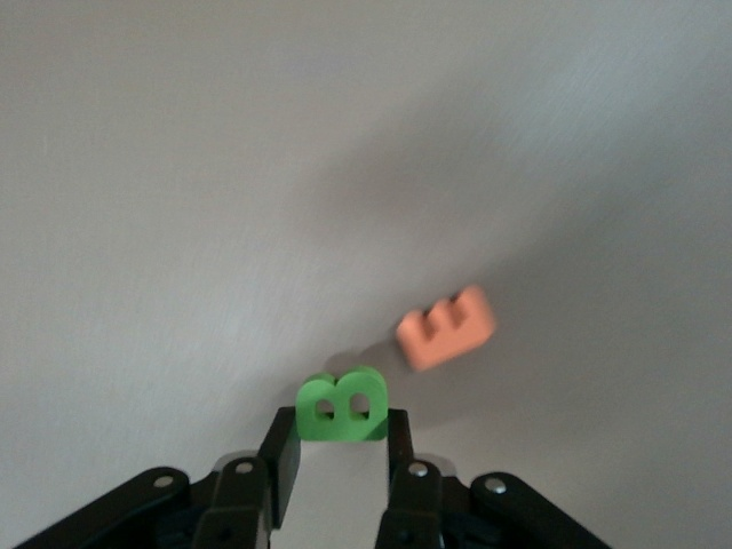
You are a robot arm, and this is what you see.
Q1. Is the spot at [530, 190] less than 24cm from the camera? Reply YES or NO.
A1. YES

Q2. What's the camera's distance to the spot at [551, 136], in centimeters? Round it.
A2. about 16cm

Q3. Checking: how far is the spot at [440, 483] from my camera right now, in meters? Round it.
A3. about 0.11m

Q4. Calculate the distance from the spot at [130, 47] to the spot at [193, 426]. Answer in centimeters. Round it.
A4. about 15cm

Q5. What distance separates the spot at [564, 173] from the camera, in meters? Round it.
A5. about 0.16m

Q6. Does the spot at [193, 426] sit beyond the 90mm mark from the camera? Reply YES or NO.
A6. YES

